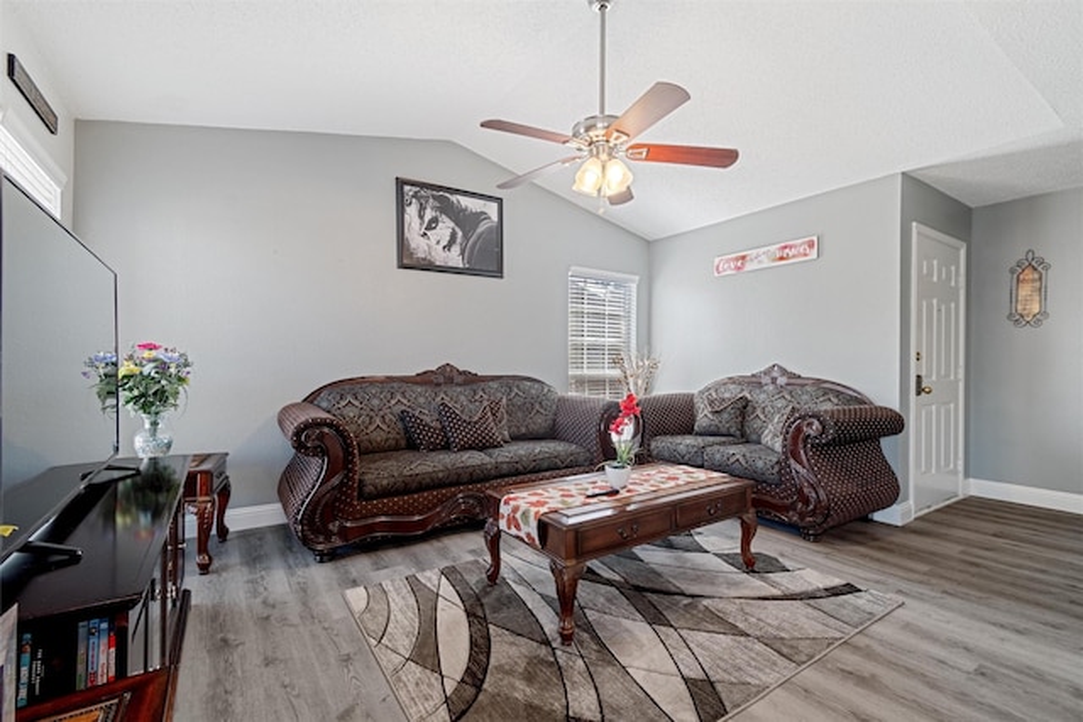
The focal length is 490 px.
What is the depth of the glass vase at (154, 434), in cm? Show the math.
Opposite edges: (152, 413), (152, 457)
Real size ≈ 22.4 cm
Size in the image = 457 - 413 = 44 px
Distance = focal length × real size / size in the image = 490 × 22.4 / 44 = 249.5 cm
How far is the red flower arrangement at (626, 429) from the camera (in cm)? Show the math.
Opposite edges: (627, 392), (627, 466)
Real size ≈ 37.7 cm
Size in the image = 466 - 392 = 74 px
Distance = focal length × real size / size in the image = 490 × 37.7 / 74 = 249.6 cm
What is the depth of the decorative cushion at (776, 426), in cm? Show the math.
Opposite edges: (779, 400), (779, 453)
Real size ≈ 40.0 cm
Size in the image = 453 - 400 = 53 px
Distance = focal length × real size / size in the image = 490 × 40.0 / 53 = 369.8 cm
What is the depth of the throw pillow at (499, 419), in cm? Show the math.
Opposite edges: (499, 396), (505, 443)
Real size ≈ 38.4 cm
Size in the image = √((505 - 499)² + (443 - 396)²) = 47 px
Distance = focal length × real size / size in the image = 490 × 38.4 / 47 = 400.3 cm
